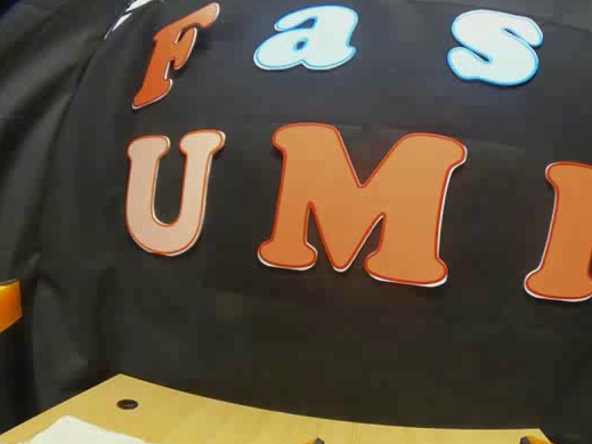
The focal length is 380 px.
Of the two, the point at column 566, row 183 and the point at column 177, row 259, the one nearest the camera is the point at column 566, row 183.
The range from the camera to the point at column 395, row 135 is 60 cm.
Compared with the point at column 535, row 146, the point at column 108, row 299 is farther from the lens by 22 cm.
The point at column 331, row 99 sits 63 cm from the camera.
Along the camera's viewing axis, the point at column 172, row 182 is 72 cm out.
